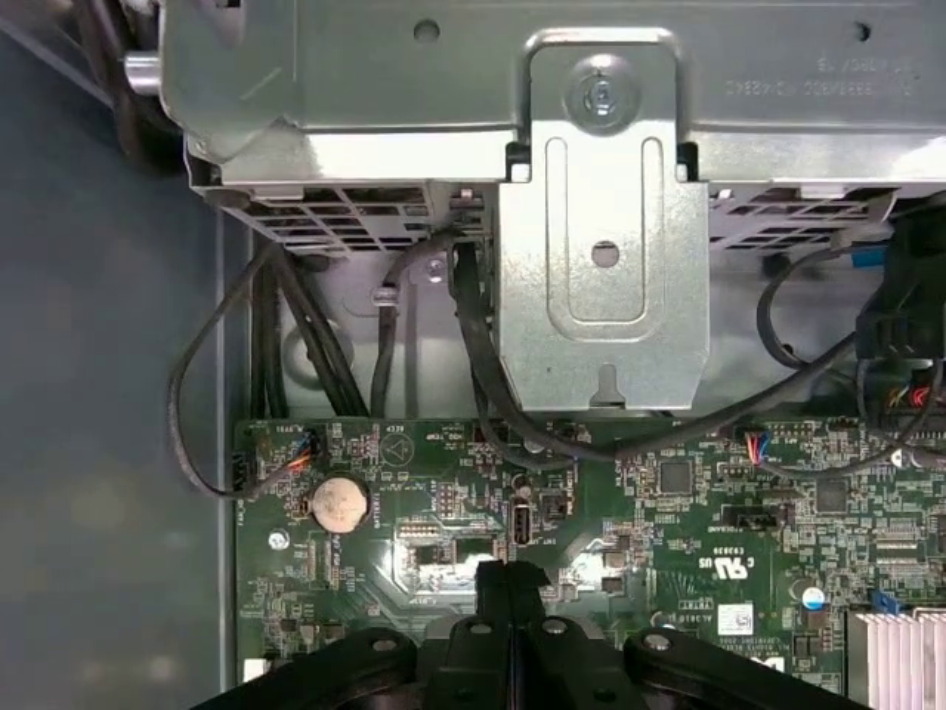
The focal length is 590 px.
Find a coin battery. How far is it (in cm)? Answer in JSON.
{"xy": [337, 505], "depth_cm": 20.9}
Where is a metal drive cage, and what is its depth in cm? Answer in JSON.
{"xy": [599, 222], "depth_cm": 13.4}
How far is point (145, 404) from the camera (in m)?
0.163
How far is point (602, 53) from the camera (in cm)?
13.1
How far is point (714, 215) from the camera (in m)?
0.168
